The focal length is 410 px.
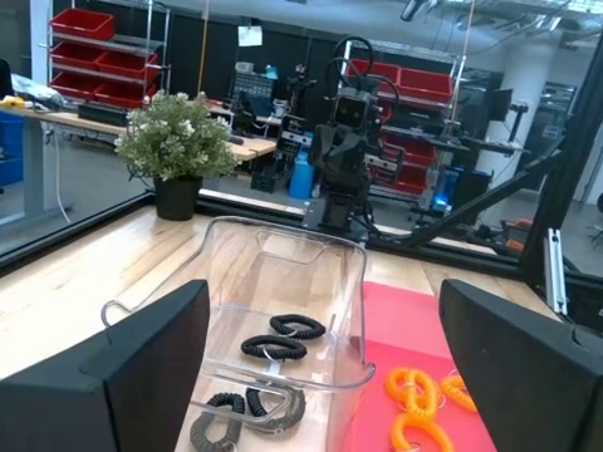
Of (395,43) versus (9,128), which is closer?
(9,128)

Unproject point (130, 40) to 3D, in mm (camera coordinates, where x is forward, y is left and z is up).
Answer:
(4146, 1769, 1912)

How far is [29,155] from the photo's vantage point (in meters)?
2.855

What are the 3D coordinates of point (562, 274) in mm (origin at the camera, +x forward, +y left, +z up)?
(731, -466, -87)

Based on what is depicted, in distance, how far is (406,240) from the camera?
816mm

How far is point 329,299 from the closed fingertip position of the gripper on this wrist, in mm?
460

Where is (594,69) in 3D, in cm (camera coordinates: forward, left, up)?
(70.2, -50.0, 26.7)

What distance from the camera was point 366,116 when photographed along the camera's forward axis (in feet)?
1.951

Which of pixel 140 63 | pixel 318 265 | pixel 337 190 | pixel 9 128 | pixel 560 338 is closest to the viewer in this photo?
pixel 560 338

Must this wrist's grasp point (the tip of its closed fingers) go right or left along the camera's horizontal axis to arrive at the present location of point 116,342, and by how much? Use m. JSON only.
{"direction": "left", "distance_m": 0.039}

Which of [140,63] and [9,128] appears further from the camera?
[140,63]

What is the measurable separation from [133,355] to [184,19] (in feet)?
15.696

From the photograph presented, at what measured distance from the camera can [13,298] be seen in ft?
1.384

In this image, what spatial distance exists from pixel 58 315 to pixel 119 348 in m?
0.411

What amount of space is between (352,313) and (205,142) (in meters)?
0.427

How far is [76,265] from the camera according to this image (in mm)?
514

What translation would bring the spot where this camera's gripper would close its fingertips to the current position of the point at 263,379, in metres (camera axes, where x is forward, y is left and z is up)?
(0.114, 0.029, -0.065)

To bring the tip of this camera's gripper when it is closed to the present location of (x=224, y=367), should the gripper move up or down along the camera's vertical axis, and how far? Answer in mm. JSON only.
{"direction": "down", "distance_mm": 59}

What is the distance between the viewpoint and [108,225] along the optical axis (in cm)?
66.3

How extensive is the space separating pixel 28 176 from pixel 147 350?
345.6 cm

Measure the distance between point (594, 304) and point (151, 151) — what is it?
32.82 inches

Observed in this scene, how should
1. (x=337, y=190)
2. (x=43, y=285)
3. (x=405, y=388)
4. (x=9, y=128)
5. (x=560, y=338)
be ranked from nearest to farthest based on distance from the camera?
(x=560, y=338)
(x=405, y=388)
(x=43, y=285)
(x=337, y=190)
(x=9, y=128)

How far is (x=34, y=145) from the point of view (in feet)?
9.356

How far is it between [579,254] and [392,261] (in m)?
3.365

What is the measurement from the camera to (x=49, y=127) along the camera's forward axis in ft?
9.733

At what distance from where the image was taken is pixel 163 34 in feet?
13.713

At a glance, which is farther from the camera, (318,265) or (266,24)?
(266,24)
